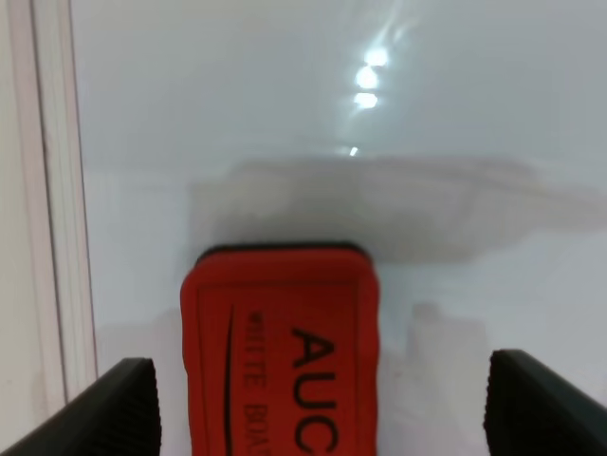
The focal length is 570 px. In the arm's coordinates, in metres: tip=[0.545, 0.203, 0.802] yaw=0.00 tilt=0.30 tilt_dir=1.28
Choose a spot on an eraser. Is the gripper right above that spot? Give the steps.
Eraser: at (285, 352)
Spot straight below the gripper: (311, 329)
Offset right in the image ≈ -0.007 m
Offset up in the image ≈ -0.007 m
Image right, in the arm's axes = (cos(yaw), sin(yaw)) = (cos(0.00), sin(0.00)) = (1.000, 0.000)
Image up, in the arm's axes = (-sin(yaw), cos(yaw)) = (0.000, 1.000)
Move = offset right × image right + offset up × image up = -0.007 × (1.000, 0.000) + (-0.007) × (0.000, 1.000) = (-0.007, -0.007) m
Target = tip + move = (0.545, 0.203) + (-0.007, -0.007) = (0.538, 0.196) m
Length of the move = √((-0.007)² + (-0.007)²) = 0.010 m
Lined up (within 0.02 m)? 0.010 < 0.02, so yes
